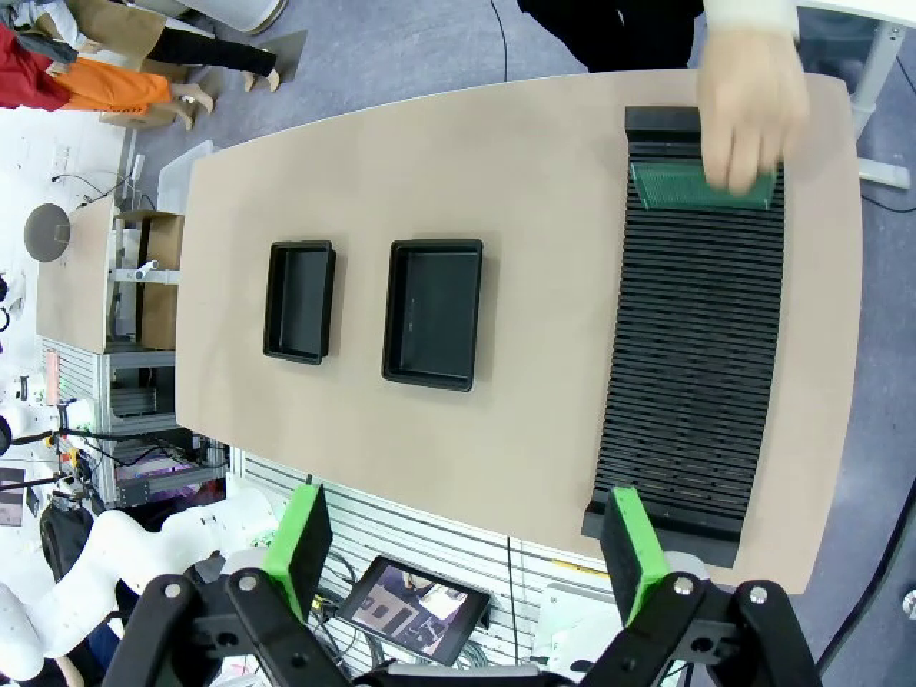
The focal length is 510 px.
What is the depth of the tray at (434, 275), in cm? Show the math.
Actual span ~ 19.0 cm
Edges: (426, 385), (437, 240)
Span in pixels = sqrt((437 - 426)**2 + (385 - 240)**2) = 145 px
Depth = focal length * actual span / span in pixels = 510 * 19.0 / 145 = 66.8 cm
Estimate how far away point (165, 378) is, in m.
2.356
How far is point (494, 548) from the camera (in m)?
0.806
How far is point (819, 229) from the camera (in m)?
0.439
